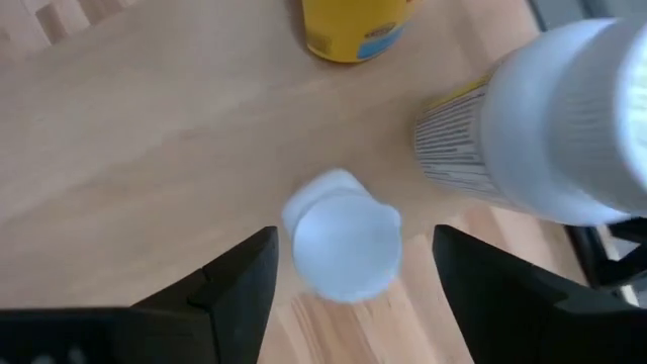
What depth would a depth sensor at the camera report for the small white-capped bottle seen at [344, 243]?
112 millimetres.
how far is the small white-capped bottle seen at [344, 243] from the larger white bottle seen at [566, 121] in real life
72 millimetres.
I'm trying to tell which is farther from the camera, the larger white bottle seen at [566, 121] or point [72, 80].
Point [72, 80].
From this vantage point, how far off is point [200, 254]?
194 millimetres.
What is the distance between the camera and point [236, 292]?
67 millimetres.
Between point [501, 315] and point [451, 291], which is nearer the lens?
Point [501, 315].
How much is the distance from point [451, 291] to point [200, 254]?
151 millimetres.
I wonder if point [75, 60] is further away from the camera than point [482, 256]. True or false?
True.
